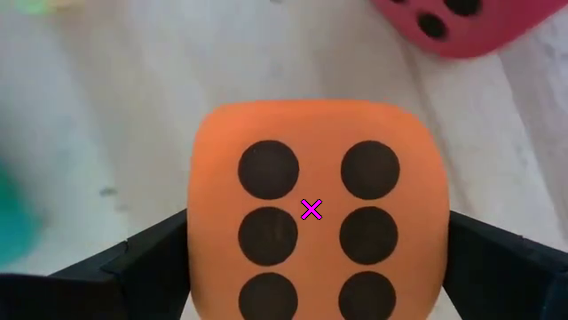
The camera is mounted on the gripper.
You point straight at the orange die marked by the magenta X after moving 0.3 cm left and 1.6 cm up.
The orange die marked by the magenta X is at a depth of 8.0 cm.
